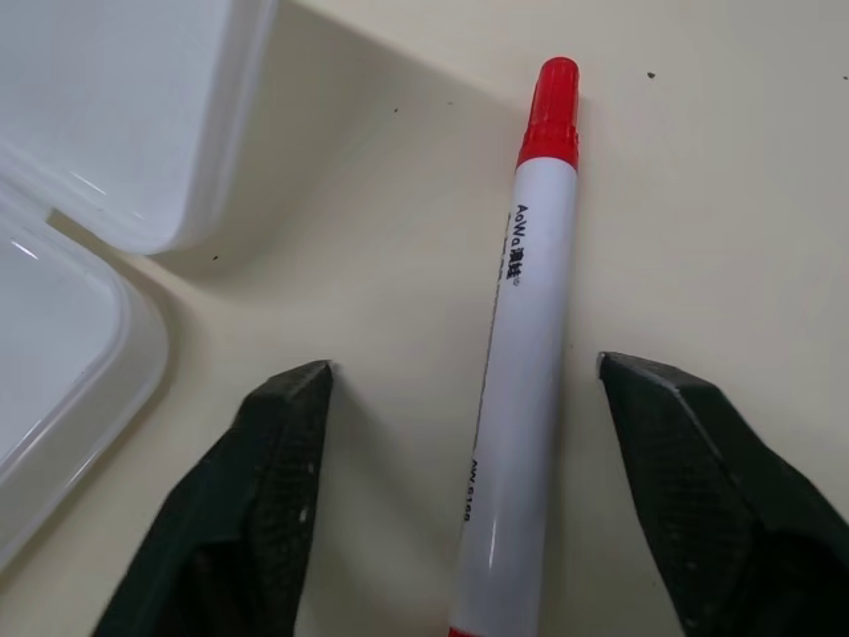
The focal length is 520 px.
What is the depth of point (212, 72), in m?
0.092
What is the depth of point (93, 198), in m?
0.107
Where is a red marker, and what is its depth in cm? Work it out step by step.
Location: (527, 360)
Opposite edges: (488, 345), (561, 353)
Span in pixels = √((561 − 488)² + (353 − 345)²) = 73 px
Actual span ≈ 1.4 cm
Depth = focal length × actual span ÷ span in pixels = 520 × 1.4 ÷ 73 = 10.0 cm
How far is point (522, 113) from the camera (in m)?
0.129
